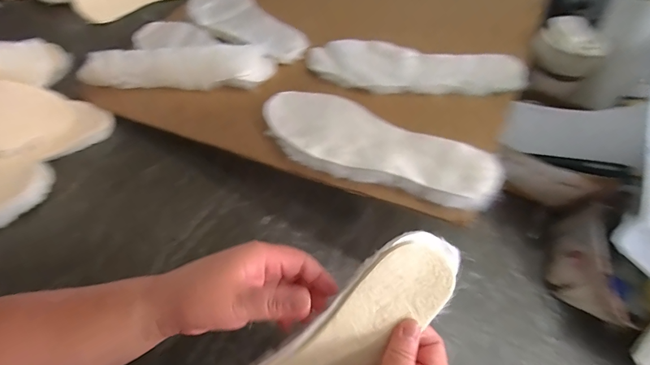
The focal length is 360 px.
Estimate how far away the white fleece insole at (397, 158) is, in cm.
41.6
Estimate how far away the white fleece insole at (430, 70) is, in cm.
48.9
